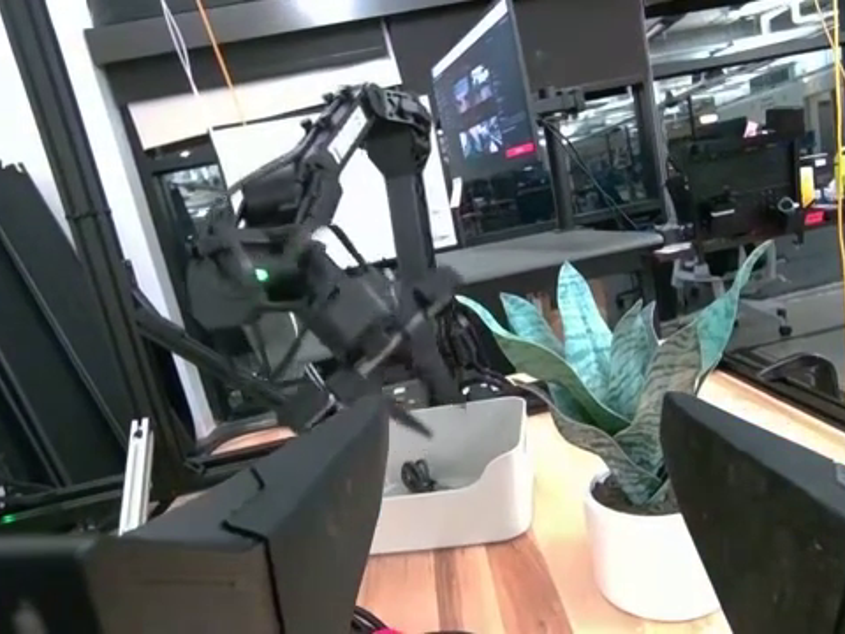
What is the vertical displacement of the white pot at [652, 580] from the gripper axis in the end effector's frame? (Unit: inches)
down by 9.0
Left or right: which way must the jaws travel to line up with the white pot at [652, 580]?
right
Tool tip moves 20 inches along its heading. Still short of the white pot at [652, 580] afterwards? True or false?
False.
